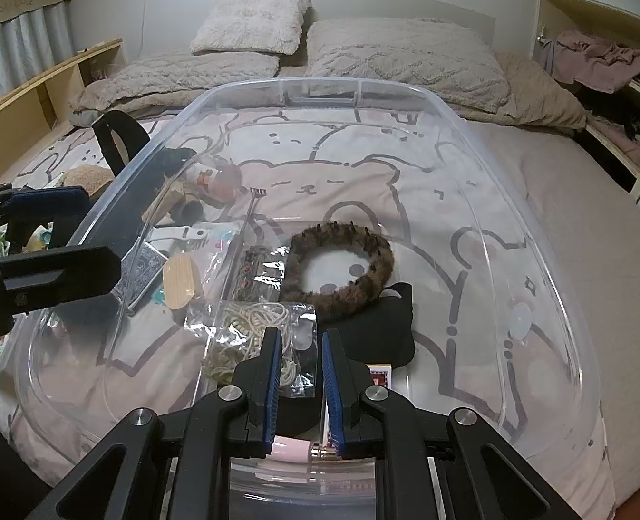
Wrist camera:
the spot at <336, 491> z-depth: 19.7 cm.
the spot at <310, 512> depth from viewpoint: 18.4 cm.
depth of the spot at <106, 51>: 87.6 cm.
